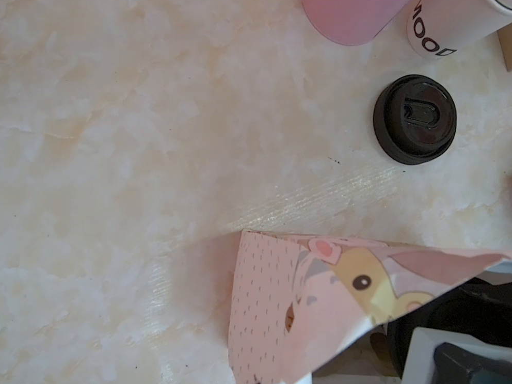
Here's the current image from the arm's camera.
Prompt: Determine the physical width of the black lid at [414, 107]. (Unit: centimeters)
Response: 8.8

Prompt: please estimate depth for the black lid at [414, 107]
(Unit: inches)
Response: 14.3

